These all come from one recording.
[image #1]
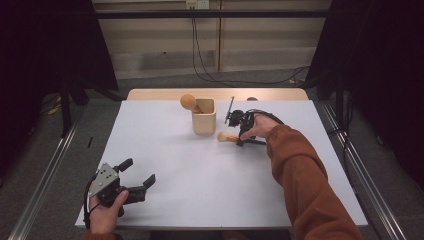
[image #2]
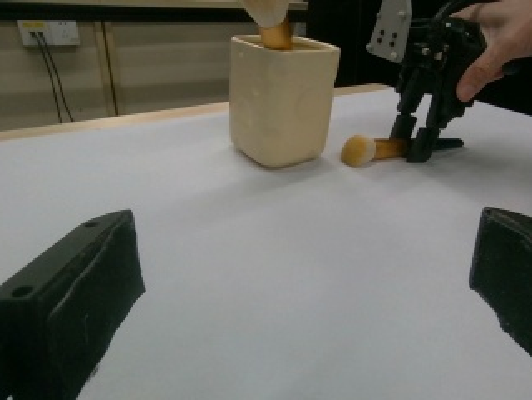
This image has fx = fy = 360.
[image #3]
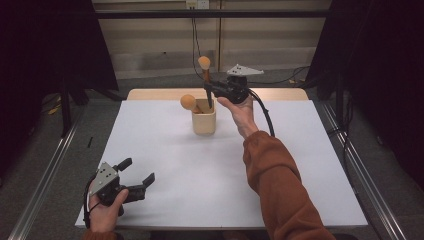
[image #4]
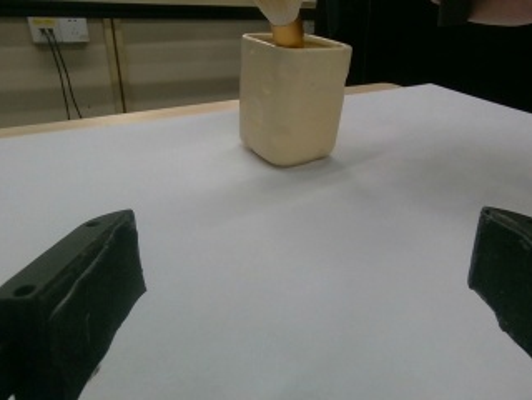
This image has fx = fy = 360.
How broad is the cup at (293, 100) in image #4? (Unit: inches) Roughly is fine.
4 inches
